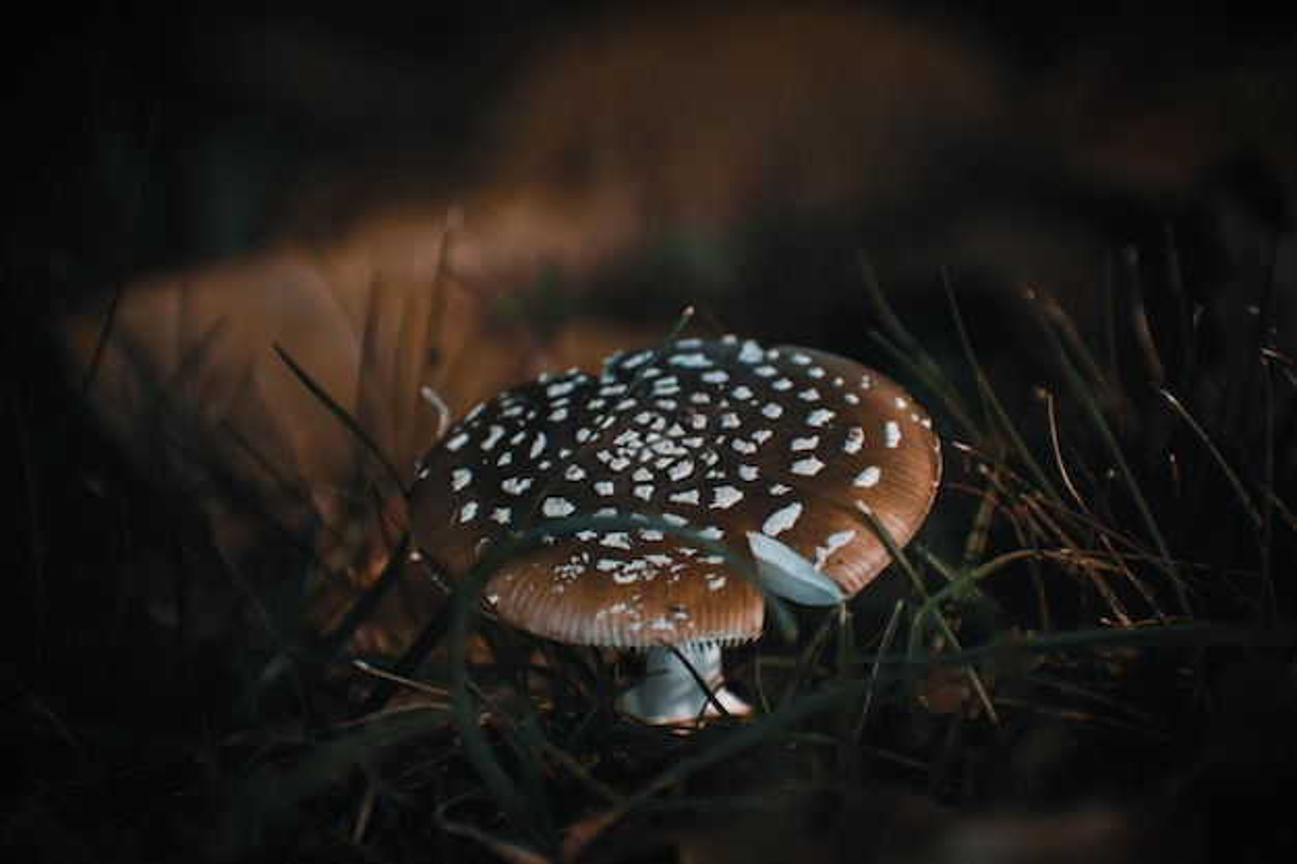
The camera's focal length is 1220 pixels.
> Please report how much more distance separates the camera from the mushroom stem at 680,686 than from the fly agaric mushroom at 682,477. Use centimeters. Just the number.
3.8
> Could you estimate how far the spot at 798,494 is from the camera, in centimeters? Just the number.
20.1
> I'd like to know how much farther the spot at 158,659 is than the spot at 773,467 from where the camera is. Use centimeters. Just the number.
4.5
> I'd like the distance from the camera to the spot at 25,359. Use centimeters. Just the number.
30.9
